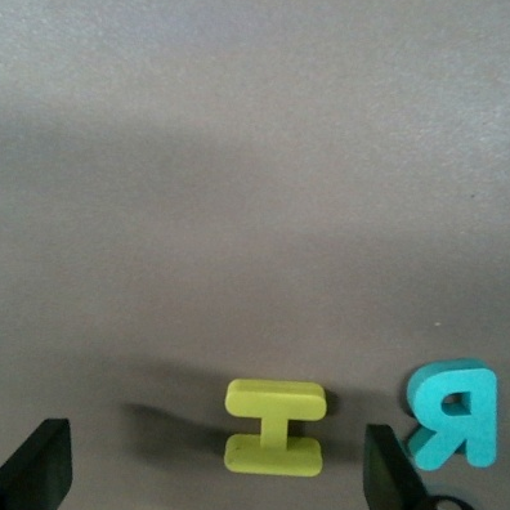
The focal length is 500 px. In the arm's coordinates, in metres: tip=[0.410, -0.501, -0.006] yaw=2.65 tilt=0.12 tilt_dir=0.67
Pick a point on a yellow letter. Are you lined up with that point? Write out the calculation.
Yellow letter: pixel (274, 428)
Where the gripper would land: (218, 447)
Offset right in the picture ≈ 0.019 m
Offset up in the picture ≈ 0.009 m
Picture right, in the arm's axes = (cos(yaw), sin(yaw)) = (cos(2.65), sin(2.65)) = (-0.882, 0.472)
Picture up, in the arm's axes = (-sin(yaw), cos(yaw)) = (-0.472, -0.882)
Move = offset right * picture right + offset up * picture up = 0.019 * (-0.882, 0.472) + 0.009 * (-0.472, -0.882) = (-0.021, 0.001) m
Target = tip + move = (0.410, -0.501) + (-0.021, 0.001) = (0.389, -0.500) m
Distance to move = sqrt((-0.021)^2 + 0.001^2) = 0.021 m
Lined up (within 0.02 m)? 0.021 >= 0.02, so no
